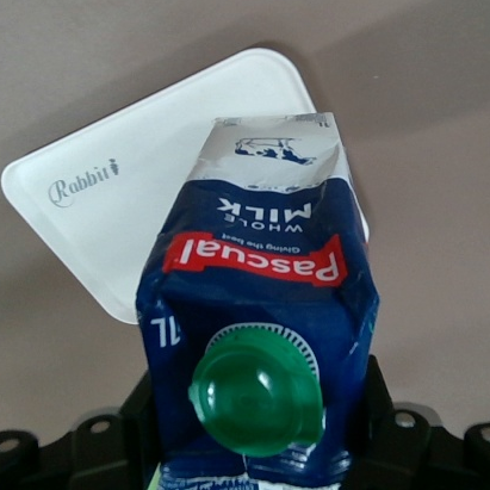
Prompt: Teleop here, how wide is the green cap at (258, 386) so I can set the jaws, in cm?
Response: Approximately 3.1cm

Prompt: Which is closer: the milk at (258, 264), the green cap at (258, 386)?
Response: The green cap

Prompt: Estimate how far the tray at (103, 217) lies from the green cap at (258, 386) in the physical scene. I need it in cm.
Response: Approximately 38.4cm

